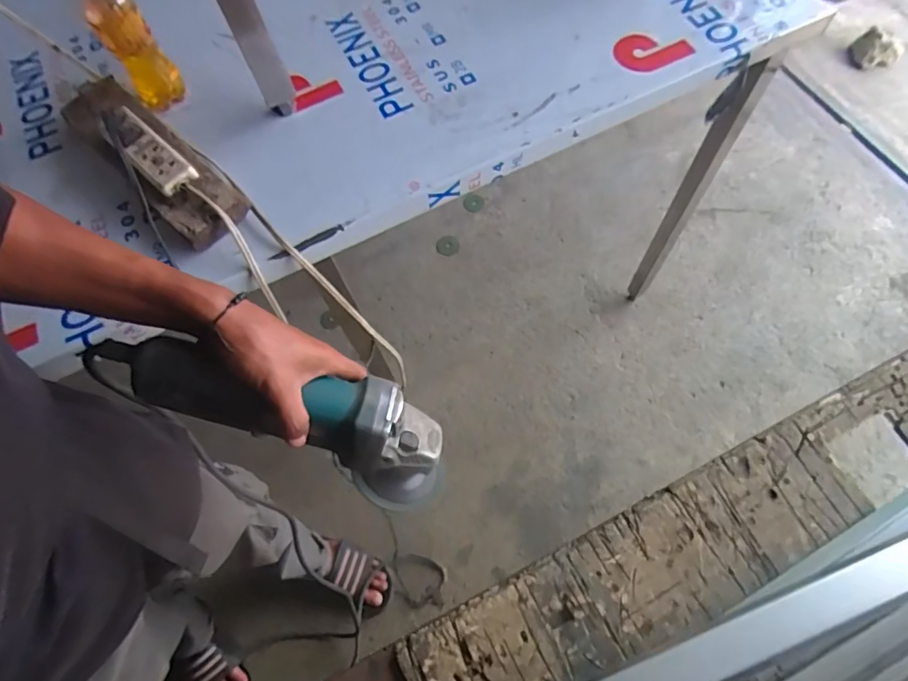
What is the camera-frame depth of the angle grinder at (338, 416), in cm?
45.1
